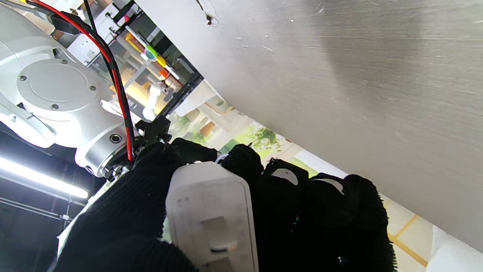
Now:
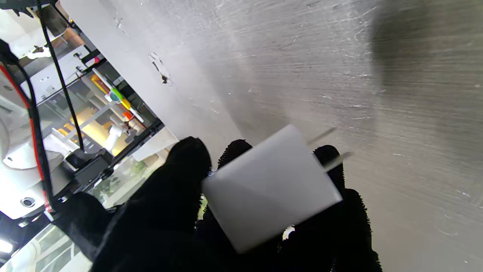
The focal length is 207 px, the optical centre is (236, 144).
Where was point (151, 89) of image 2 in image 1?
[192, 36]
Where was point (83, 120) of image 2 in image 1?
[125, 81]
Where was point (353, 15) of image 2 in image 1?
out of view
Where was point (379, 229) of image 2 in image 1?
[464, 165]
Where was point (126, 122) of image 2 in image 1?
[163, 81]
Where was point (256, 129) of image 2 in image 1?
[318, 63]
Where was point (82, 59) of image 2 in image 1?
[113, 19]
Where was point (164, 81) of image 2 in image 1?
[209, 22]
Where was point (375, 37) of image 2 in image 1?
out of view
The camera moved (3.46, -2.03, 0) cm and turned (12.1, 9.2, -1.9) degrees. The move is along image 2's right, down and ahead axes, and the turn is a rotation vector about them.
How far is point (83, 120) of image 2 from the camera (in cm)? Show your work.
In image 1: (125, 81)
Lens distortion: small
Without the rotation = (125, 81) rotated by (-12.1, -9.2, 1.9) degrees = (86, 118)
Parallax in x = 86 − 83 = 3 px, too small to triangulate
Depth ≈ 234.4 cm
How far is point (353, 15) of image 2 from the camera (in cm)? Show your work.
In image 1: out of view, so can't triangulate
Depth ≈ 10.1 cm
